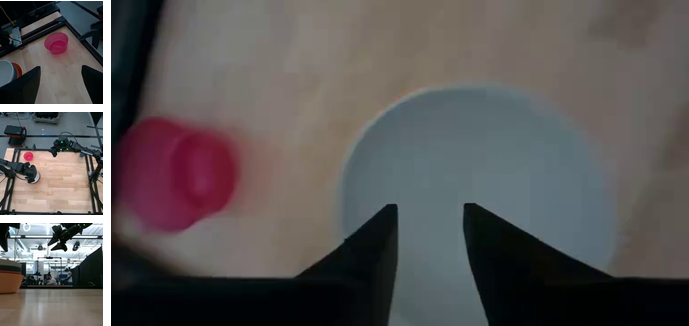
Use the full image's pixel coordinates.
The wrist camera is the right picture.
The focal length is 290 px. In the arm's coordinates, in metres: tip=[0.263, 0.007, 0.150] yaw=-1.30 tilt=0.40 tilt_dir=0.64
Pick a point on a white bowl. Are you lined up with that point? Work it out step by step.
White bowl: at (490, 155)
Where the gripper would land: (440, 191)
Error right in the image ≈ 0.042 m
Error up in the image ≈ 0.030 m
Image right, in the arm's axes = (cos(yaw), sin(yaw)) = (cos(-1.30), sin(-1.30)) = (0.267, -0.964)
Image up, in the arm's axes = (-sin(yaw), cos(yaw)) = (0.964, 0.267)
Move = error right × image right + error up × image up = 0.042 × (0.267, -0.964) + 0.030 × (0.964, 0.267) = (0.040, -0.032) m
New position = tip + move = (0.263, 0.007) + (0.040, -0.032) = (0.303, -0.025) m
Length of the move = √(0.040² + (-0.032)²) = 0.051 m
Lined up (within 0.02 m)? 0.051 ≥ 0.02, so no
